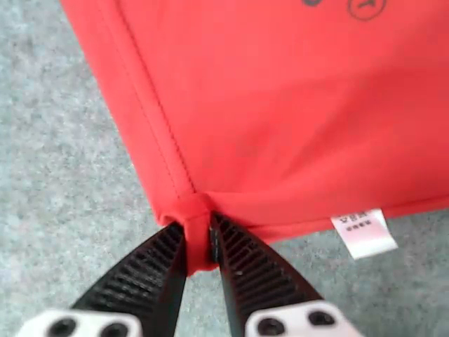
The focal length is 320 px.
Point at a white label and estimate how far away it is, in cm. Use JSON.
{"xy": [363, 232], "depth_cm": 12.1}
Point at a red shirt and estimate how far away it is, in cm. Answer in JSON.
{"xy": [281, 106], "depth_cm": 11.9}
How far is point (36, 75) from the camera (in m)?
0.122
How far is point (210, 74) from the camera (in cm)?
11.7
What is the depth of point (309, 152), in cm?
12.2
